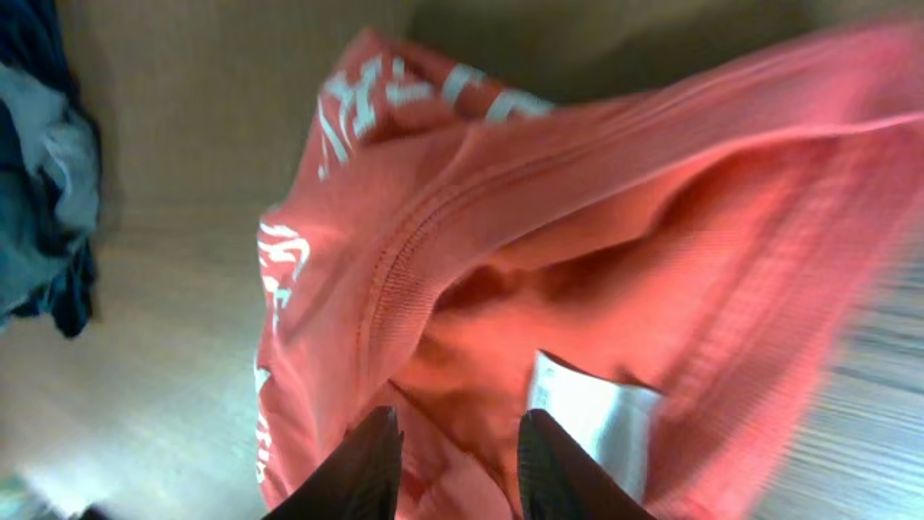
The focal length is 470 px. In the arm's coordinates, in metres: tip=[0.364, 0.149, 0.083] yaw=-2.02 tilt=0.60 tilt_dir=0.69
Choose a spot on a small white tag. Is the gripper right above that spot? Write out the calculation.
Small white tag: at (601, 409)
Spot straight below the gripper: (551, 348)
Offset right in the picture ≈ 0.015 m
Offset up in the picture ≈ -0.016 m
Picture right, in the arm's axes = (cos(yaw), sin(yaw)) = (cos(-2.02), sin(-2.02)) = (-0.434, -0.901)
Picture up, in the arm's axes = (-sin(yaw), cos(yaw)) = (0.901, -0.434)
Move = offset right · picture right + offset up · picture up = 0.015 · (-0.434, -0.901) + (-0.016) · (0.901, -0.434) = (-0.021, -0.007) m
New position = tip + move = (0.364, 0.149) + (-0.021, -0.007) = (0.343, 0.142) m
Length of the move = √((-0.021)² + (-0.007)²) = 0.022 m
Lined up (within 0.02 m)? 0.022 ≥ 0.02, so no
